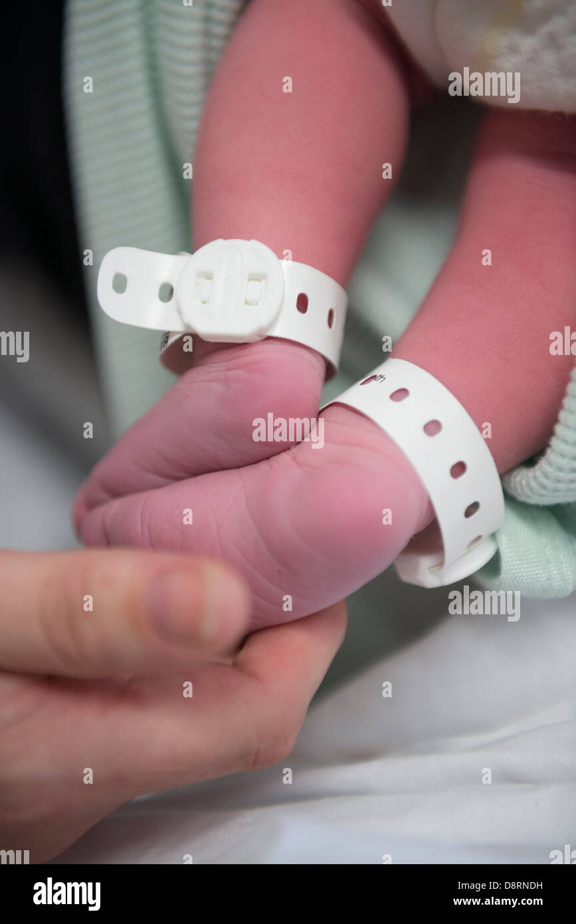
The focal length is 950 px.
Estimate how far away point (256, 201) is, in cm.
19.9
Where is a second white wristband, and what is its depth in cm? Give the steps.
Pixel: (436, 468)
Edge pixels: (394, 359), (474, 571)
Span in the image = √((474 − 394)² + (571 − 359)²) = 227 px
Actual span ≈ 4.5 cm
Depth = focal length × actual span ÷ span in the image = 950 × 4.5 ÷ 227 = 18.8 cm
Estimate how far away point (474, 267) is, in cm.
20.1
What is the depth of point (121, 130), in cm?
25.1
